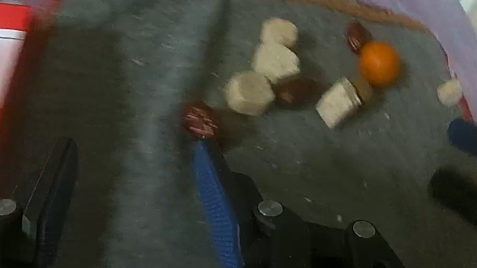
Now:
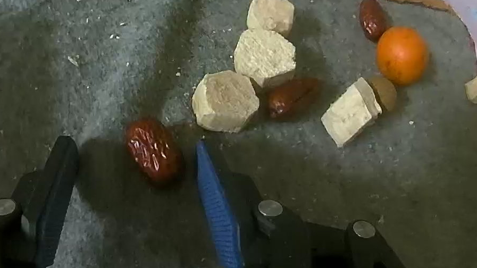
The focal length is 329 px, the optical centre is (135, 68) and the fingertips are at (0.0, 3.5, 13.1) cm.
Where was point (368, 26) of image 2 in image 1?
[353, 42]
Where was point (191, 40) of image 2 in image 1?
[222, 50]
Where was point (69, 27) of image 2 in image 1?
[132, 38]
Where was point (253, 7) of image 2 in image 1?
[266, 26]
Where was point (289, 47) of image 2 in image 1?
[293, 56]
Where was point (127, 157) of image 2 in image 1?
[184, 129]
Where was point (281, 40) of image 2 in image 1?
[287, 51]
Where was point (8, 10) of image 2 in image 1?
[82, 22]
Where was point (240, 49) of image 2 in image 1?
[258, 57]
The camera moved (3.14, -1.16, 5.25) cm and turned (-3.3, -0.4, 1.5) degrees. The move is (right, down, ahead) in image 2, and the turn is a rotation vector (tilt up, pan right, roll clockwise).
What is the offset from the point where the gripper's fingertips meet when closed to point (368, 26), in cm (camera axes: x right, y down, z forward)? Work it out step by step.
In image 1: (353, 42)
Lens distortion: too large to triangulate
Depth by eye ≈ 16.2 cm
Right of the camera ≈ 14.2 cm
Down from the camera ≈ -2.6 cm
From the fingertips = (right, down, depth) − fingertips = (14.2, -2.6, 16.2) − (0.0, 3.5, 13.1) = (14.2, -6.1, 3.1) cm
Between the fingers? no
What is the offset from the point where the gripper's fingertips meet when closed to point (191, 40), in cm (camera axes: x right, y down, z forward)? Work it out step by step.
In image 1: (222, 50)
Lens distortion: too large to triangulate
Depth by eye ≈ 15.7 cm
Right of the camera = (x − centre x) × depth ÷ focal length = (191 − 135) × 15.7 ÷ 329 = 2.7 cm
Down from the camera = (y − centre y) × depth ÷ focal length = (40 − 68) × 15.7 ÷ 329 = -1.3 cm
From the fingertips = (right, down, depth) − fingertips = (2.7, -1.3, 15.7) − (0.0, 3.5, 13.1) = (2.7, -4.8, 2.6) cm
Between the fingers? no
